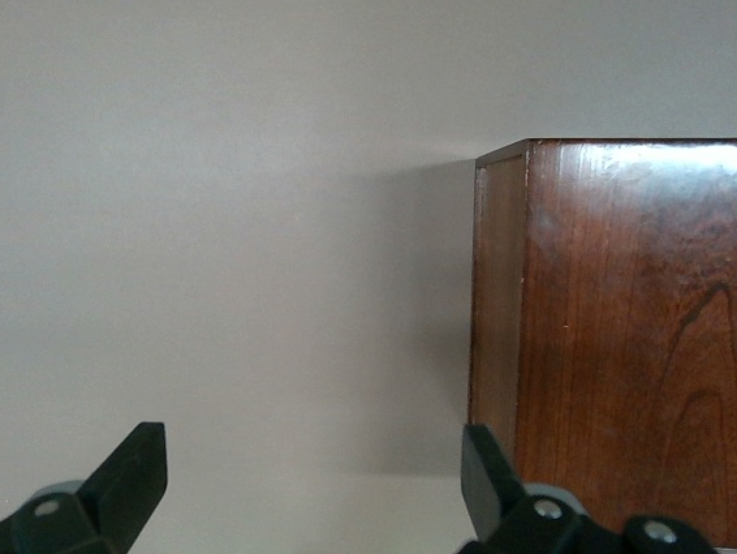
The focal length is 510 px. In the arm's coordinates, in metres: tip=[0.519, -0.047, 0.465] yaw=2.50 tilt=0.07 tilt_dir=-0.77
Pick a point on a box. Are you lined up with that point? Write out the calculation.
Box: pixel (628, 347)
Spot straight below the gripper: (362, 279)
Offset right in the picture: about 0.225 m
Offset up in the picture: about -0.034 m
Picture right, in the arm's axes = (cos(yaw), sin(yaw)) = (cos(2.50), sin(2.50)) = (-0.801, 0.598)
Picture up, in the arm's axes = (-sin(yaw), cos(yaw)) = (-0.598, -0.801)
Move = offset right * picture right + offset up * picture up = 0.225 * (-0.801, 0.598) + (-0.034) * (-0.598, -0.801) = (-0.160, 0.162) m
Goal = tip + move = (0.519, -0.047) + (-0.160, 0.162) = (0.359, 0.115) m
Length of the move = sqrt((-0.160)^2 + 0.162^2) = 0.228 m
Lined up (within 0.02 m)? 0.228 >= 0.02, so no
